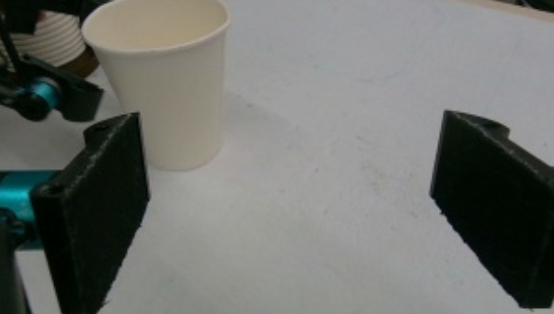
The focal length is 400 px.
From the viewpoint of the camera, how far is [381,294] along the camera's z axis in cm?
19.6

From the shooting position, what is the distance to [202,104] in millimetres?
222

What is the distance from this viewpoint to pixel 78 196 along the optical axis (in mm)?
70

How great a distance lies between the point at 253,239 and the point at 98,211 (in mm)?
145

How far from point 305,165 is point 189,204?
0.077 meters

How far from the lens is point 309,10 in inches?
16.71

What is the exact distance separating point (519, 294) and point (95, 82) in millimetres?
330

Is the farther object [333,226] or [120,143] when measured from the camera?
[333,226]

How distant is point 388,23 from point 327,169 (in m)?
0.217

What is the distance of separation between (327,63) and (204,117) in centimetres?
15.7

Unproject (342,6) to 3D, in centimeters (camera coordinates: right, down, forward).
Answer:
(6.9, -16.1, 43.1)

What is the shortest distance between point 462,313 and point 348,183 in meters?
0.091

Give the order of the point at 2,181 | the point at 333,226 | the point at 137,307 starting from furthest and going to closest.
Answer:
the point at 333,226
the point at 137,307
the point at 2,181

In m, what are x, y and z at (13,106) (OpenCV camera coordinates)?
(-0.125, -0.024, 0.183)

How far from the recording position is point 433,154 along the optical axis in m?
0.267

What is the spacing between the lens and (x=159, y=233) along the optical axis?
21.9cm

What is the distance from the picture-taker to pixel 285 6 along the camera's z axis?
1.418ft

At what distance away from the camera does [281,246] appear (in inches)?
8.45

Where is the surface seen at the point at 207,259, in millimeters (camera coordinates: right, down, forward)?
(-36, 53, 208)

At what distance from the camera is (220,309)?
0.620 feet

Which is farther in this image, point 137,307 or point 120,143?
point 137,307

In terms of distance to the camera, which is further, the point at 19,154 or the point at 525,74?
the point at 525,74

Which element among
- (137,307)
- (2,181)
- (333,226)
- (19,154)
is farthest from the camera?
(19,154)
